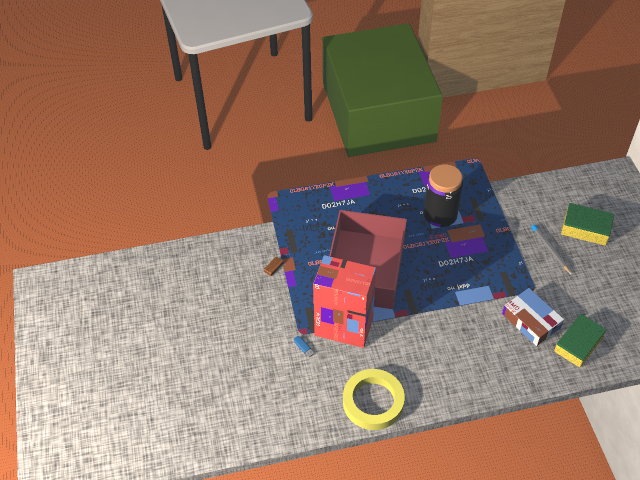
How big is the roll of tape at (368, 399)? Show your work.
Actual span ~ 10.9 cm
Opposite edges: (343, 399), (404, 399)
Span in the image = 404 - 343 = 61 px
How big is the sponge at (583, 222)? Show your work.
Actual span ~ 9.1 cm
Opposite edges: (565, 218), (610, 229)
Span in the image = sqrt((610 - 565)**2 + (229 - 218)**2) = 46 px
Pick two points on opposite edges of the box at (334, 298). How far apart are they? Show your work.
Actual span ~ 11.8 cm
Opposite edges: (313, 294), (373, 308)
Span in the image = sqrt((373 - 313)**2 + (308 - 294)**2) = 62 px
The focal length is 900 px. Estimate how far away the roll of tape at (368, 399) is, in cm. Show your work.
Depth = focal length * actual span / span in the image = 900 * 10.9 / 61 = 160.8 cm
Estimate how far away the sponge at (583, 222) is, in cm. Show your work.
Depth = focal length * actual span / span in the image = 900 * 9.1 / 46 = 178.0 cm
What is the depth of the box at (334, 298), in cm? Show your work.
Depth = focal length * actual span / span in the image = 900 * 11.8 / 62 = 171.3 cm
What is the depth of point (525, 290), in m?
1.748
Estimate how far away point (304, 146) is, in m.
3.175
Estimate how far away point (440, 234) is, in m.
1.873
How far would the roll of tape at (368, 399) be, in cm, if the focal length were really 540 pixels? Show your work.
Depth = focal length * actual span / span in the image = 540 * 10.9 / 61 = 96.5 cm
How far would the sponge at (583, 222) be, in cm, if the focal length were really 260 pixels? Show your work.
Depth = focal length * actual span / span in the image = 260 * 9.1 / 46 = 51.4 cm
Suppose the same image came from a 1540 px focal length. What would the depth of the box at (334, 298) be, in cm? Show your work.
Depth = focal length * actual span / span in the image = 1540 * 11.8 / 62 = 293.1 cm
